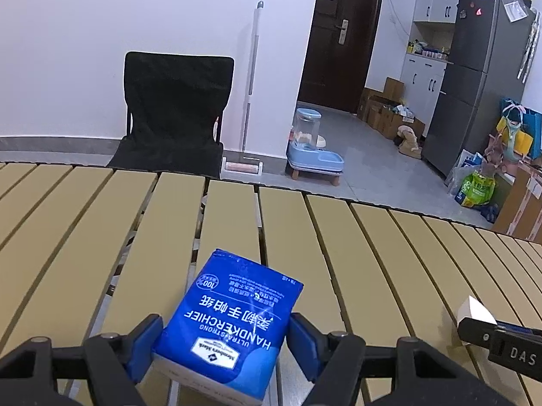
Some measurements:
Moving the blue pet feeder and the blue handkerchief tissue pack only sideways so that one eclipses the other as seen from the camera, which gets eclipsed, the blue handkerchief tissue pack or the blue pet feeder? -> The blue pet feeder.
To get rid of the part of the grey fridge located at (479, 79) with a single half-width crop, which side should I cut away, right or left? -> Right.
